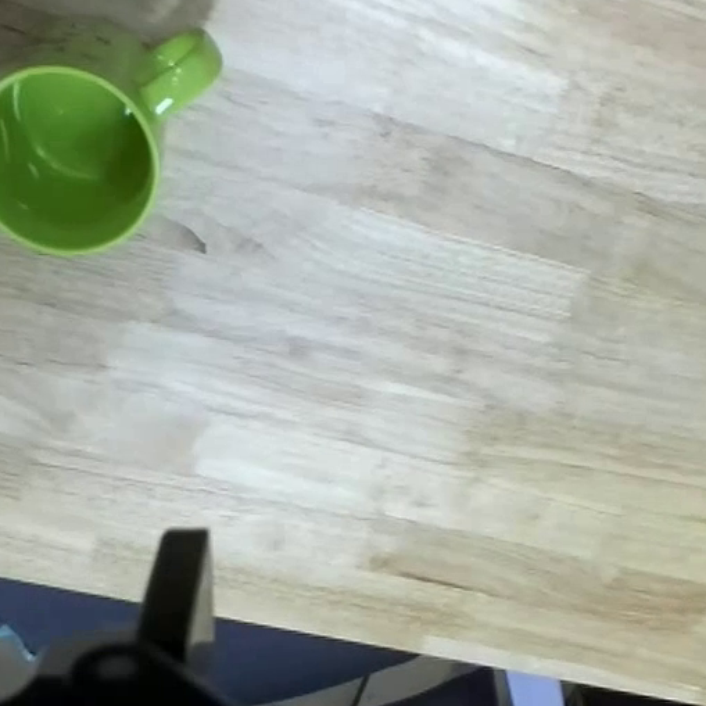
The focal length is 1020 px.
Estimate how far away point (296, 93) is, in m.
0.53
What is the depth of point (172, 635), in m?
0.13
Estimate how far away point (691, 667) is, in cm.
80.1
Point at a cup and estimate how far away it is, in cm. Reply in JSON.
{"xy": [63, 151], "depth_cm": 52.8}
